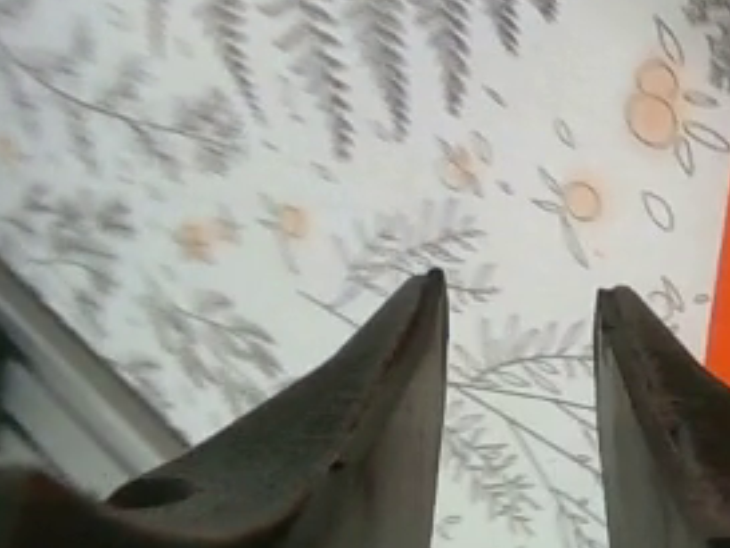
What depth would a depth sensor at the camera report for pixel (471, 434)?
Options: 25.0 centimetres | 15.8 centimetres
25.0 centimetres
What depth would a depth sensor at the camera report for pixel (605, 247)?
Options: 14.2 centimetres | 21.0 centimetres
21.0 centimetres
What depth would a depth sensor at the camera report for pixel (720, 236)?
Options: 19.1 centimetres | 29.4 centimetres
19.1 centimetres
